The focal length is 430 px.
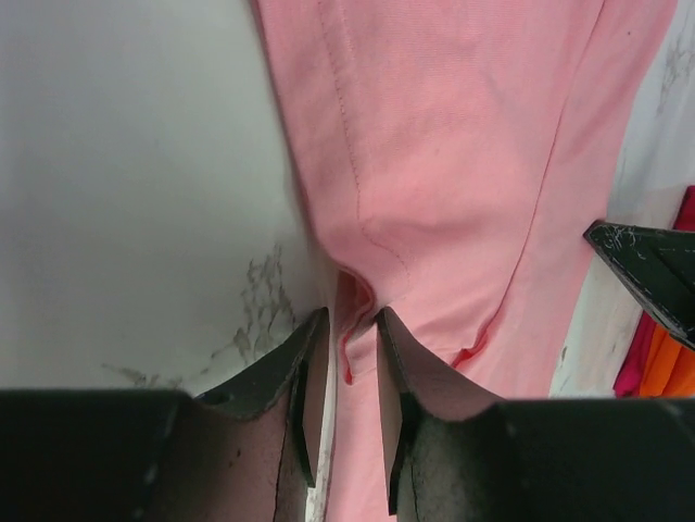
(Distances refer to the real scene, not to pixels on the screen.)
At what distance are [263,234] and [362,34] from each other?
0.216 ft

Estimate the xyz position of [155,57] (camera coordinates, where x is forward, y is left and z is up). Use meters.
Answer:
(0.096, 0.045, 0.047)

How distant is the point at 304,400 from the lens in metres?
0.10

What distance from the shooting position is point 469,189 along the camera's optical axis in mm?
179

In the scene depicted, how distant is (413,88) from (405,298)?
0.255 ft

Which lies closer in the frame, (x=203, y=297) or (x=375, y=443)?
(x=203, y=297)

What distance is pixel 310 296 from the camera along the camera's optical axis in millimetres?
147

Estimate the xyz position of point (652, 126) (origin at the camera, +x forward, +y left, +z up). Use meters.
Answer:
(0.300, -0.213, 0.097)

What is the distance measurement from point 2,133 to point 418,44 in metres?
0.12

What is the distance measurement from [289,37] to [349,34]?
1.9 cm

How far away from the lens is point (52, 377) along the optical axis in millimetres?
103

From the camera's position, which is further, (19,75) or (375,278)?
(375,278)

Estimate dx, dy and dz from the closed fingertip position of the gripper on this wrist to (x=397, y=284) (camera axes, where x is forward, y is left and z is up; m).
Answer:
(0.011, -0.018, 0.010)

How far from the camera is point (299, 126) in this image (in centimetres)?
12.2

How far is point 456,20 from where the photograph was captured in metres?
0.14

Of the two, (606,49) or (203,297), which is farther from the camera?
(606,49)

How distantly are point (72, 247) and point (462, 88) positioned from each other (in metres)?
0.14

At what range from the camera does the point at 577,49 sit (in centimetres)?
20.0

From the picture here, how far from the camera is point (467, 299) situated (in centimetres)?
20.3

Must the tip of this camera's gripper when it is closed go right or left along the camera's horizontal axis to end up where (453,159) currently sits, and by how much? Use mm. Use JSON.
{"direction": "right", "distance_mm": 41}

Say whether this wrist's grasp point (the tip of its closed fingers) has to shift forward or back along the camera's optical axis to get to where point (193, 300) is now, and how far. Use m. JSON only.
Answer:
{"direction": "back", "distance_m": 0.029}

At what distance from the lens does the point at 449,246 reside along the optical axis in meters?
0.18

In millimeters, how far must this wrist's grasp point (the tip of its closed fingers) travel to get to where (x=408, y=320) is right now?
39

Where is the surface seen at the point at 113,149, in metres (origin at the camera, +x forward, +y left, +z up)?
(0.096, 0.055, 0.026)

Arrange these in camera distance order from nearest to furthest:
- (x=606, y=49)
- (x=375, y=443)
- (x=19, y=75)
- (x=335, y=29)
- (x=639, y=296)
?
1. (x=19, y=75)
2. (x=335, y=29)
3. (x=375, y=443)
4. (x=606, y=49)
5. (x=639, y=296)

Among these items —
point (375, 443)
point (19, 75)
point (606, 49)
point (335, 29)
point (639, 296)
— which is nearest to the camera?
point (19, 75)

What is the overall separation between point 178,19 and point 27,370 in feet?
0.29
